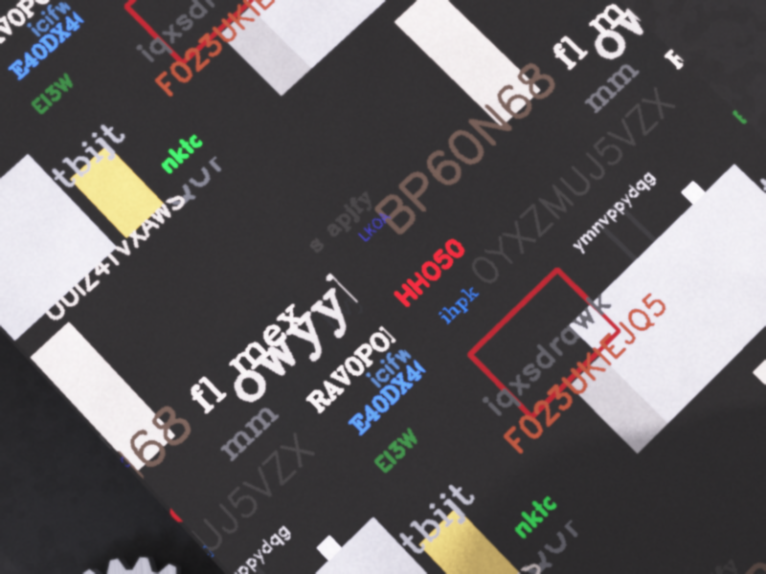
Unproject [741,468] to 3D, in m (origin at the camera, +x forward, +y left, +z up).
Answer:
(0.309, -0.081, -0.041)

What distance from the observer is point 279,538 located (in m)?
0.307

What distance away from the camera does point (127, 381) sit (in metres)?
0.314

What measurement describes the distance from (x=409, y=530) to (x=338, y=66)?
0.363ft

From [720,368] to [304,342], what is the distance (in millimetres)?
96

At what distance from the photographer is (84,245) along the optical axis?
1.048 ft

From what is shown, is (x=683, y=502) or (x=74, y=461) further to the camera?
(x=74, y=461)

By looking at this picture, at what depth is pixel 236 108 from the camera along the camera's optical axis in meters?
0.325

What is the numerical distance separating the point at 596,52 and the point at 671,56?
1.8cm

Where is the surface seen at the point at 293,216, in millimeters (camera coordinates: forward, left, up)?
(320, 21, 17)

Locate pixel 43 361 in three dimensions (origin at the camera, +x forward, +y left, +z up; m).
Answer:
(0.315, 0.078, -0.017)

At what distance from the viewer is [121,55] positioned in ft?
1.075

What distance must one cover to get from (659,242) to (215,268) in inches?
4.08

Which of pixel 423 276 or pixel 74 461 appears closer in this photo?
pixel 423 276

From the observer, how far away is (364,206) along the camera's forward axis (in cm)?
32.1

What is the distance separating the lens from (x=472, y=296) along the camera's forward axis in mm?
317

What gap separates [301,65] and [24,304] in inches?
3.40

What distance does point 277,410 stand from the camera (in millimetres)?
312

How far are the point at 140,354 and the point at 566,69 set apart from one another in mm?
121

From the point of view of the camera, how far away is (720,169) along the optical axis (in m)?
0.321
